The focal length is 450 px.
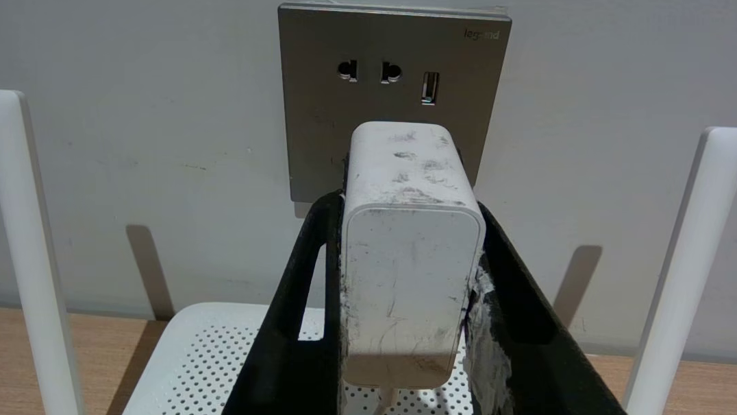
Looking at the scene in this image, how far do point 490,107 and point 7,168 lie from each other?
0.558 ft

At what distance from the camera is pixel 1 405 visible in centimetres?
22.0

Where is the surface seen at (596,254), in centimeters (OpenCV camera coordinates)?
(11.5, 2.4, 22.7)

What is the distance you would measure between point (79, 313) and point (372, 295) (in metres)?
0.25

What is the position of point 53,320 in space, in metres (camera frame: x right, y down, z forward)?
(-0.115, 0.041, 0.157)

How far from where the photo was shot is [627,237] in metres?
0.22

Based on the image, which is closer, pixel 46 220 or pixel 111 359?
pixel 46 220

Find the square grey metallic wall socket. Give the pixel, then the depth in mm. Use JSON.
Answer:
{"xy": [393, 97], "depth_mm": 177}

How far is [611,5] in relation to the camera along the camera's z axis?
0.543ft

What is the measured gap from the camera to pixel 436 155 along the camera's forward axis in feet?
0.36

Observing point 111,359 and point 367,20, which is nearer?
point 367,20

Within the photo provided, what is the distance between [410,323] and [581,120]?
13.3cm

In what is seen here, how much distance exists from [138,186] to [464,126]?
0.16 meters

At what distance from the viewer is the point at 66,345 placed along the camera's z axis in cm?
16.3

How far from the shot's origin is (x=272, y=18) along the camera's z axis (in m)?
0.17

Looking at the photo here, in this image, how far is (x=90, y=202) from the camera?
22.3 cm

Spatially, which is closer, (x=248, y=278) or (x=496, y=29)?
(x=496, y=29)

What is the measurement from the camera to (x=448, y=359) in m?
0.11
